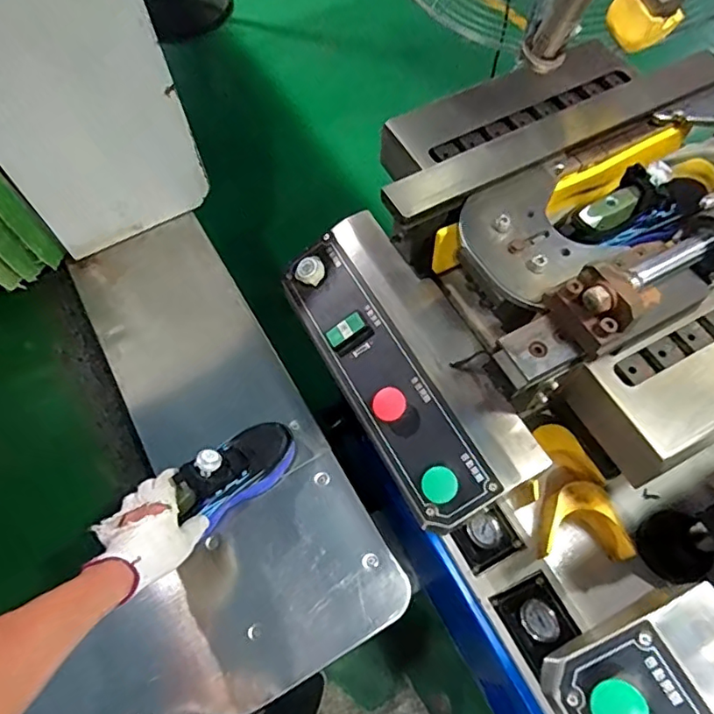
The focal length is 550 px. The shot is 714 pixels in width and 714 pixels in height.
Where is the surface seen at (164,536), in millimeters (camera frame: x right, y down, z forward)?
(-211, 196, 601)

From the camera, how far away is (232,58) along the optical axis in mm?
1914

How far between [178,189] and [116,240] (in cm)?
14.2

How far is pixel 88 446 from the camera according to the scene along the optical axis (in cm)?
87.1

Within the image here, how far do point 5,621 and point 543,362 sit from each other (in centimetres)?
53.3

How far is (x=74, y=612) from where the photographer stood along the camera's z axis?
50.2 cm

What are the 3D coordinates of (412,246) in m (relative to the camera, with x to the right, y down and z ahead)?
(0.070, -0.140, 0.707)

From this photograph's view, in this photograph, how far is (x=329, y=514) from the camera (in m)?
0.76

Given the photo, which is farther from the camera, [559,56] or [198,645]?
[198,645]

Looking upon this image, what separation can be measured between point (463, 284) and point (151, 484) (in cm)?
46.7

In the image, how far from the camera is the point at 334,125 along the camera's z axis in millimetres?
2088

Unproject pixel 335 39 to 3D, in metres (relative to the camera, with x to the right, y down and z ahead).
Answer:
(-0.083, -1.183, 2.083)

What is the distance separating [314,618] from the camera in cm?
70.5

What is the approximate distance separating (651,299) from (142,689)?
0.74m

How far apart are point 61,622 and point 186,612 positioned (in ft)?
0.82

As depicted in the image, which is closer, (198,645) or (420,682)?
(198,645)

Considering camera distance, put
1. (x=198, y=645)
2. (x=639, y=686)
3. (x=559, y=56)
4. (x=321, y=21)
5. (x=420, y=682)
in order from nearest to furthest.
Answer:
1. (x=639, y=686)
2. (x=559, y=56)
3. (x=198, y=645)
4. (x=420, y=682)
5. (x=321, y=21)

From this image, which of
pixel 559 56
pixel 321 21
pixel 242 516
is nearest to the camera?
pixel 559 56

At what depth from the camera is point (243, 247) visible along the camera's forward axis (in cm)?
193.4

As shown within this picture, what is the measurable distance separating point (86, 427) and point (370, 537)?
48.7 centimetres

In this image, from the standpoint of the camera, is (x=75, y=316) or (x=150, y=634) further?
(x=75, y=316)

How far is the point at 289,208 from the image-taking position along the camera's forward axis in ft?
6.37

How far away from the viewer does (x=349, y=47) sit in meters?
2.06
